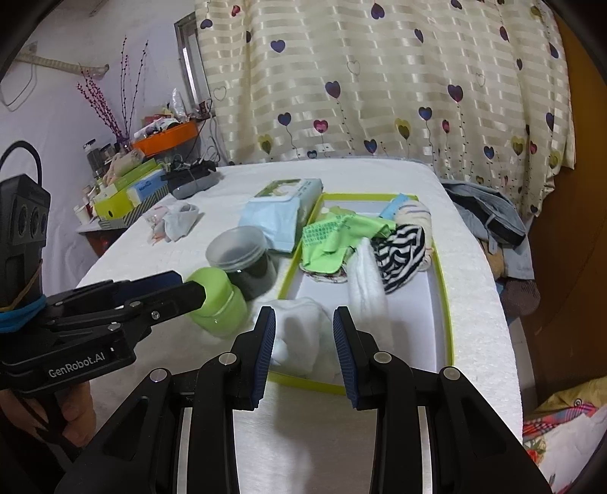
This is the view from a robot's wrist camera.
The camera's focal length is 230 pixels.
The camera's distance to the surface at (459, 266) is greater than its distance to the surface at (365, 298) by 0.055 m.
The distance from the surface at (449, 156) to the surface at (274, 430) is 0.892 m.
Measured from the camera, the farther of the surface at (436, 196) and the surface at (449, 156) is the surface at (449, 156).
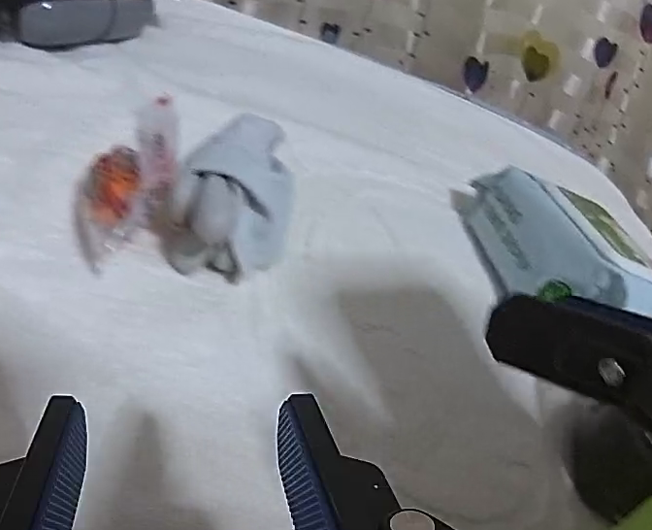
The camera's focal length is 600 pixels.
The camera's distance to the surface at (455, 59) is greater than its distance to the surface at (297, 465) by 0.663 m.
The distance from the surface at (40, 233) to the surface at (527, 160) is 0.478 m.
Measured from the camera, the farther of the surface at (179, 28) and the surface at (527, 160) is the surface at (527, 160).
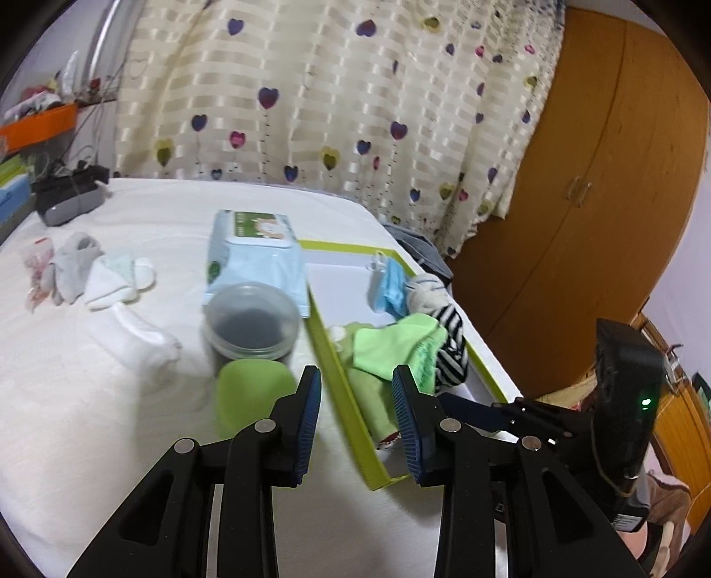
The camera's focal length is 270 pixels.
The camera's distance to the surface at (347, 385) is greater than its distance to the surface at (172, 491) by 0.145 m.
The distance from the surface at (226, 400) to the surface at (172, 491) is 0.084 m.
Measured from the camera, the farther of the surface at (459, 177) and the surface at (226, 400) is the surface at (459, 177).
